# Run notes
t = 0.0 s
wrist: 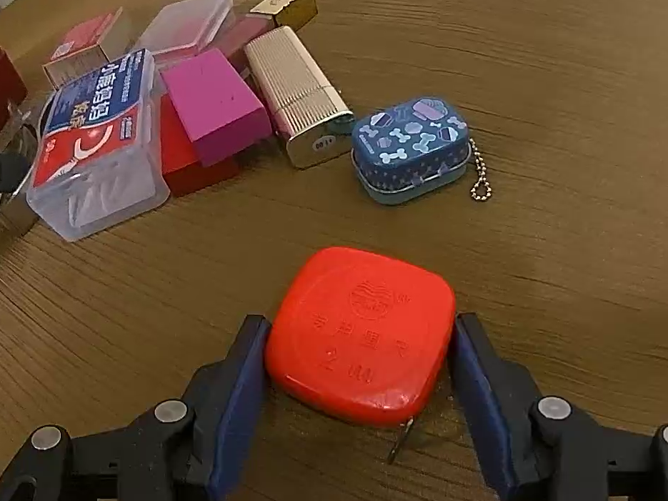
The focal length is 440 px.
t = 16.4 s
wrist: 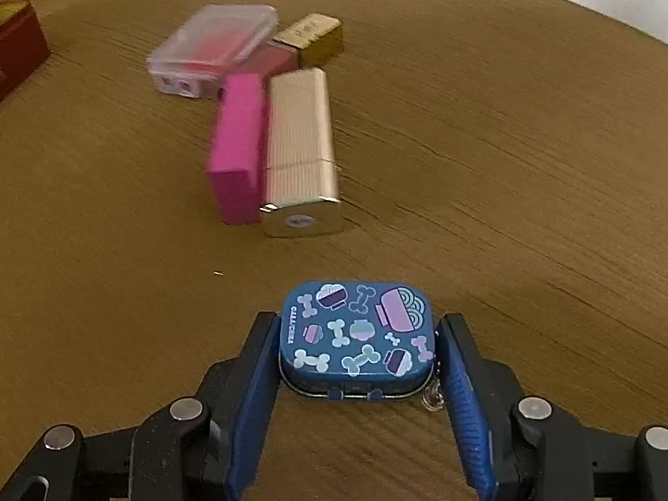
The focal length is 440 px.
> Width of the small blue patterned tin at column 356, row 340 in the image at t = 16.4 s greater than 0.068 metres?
no
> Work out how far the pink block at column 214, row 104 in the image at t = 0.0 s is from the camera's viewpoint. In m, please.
0.157
